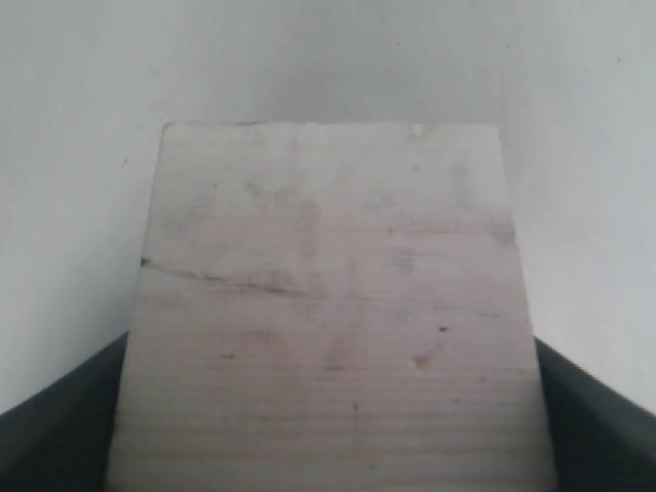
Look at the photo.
Prompt: Find the distance between the point at column 650, row 43 and the point at column 441, row 250. Give it in millimeters. Tell me briefly.
Response: Straight line: 184 millimeters.

Prompt: Give me the depth of the point at column 77, row 74. Give it in millimeters. Tell me briefly.
Response: 235 millimeters or so.

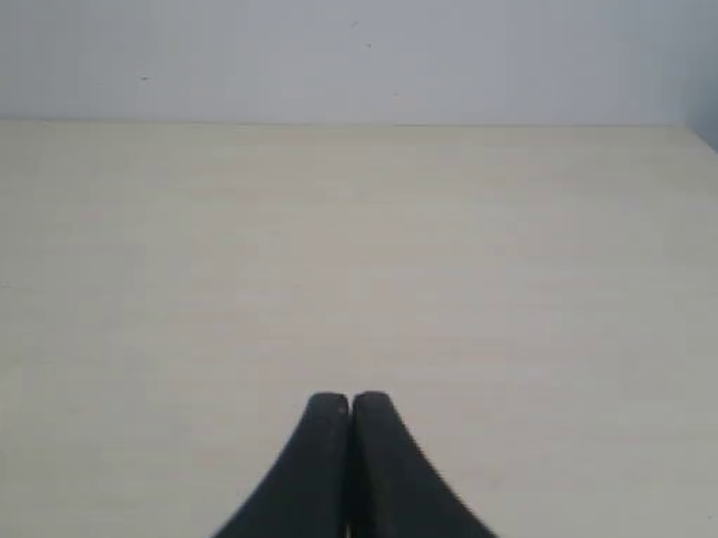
Prompt: Find the distance between the point at column 604, row 177 and the point at column 277, row 169. Give it in millimeters. Tell me briefly.
Response: Straight line: 285 millimeters.

Prompt: Give me the depth of the point at column 604, row 177. Give it in millimeters. Tell me briefly.
Response: 611 millimeters or so.

